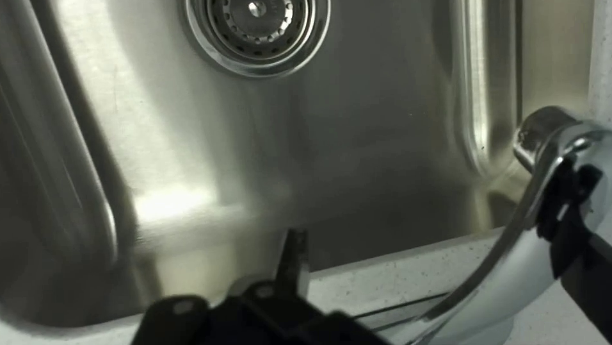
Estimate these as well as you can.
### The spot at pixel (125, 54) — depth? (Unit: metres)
0.396

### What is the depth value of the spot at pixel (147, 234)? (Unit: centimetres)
42.9

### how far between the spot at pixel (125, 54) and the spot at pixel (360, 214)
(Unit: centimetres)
24.2

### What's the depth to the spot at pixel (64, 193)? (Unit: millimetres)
395

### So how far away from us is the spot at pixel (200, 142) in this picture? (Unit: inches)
16.8

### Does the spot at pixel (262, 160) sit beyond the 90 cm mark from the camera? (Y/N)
N

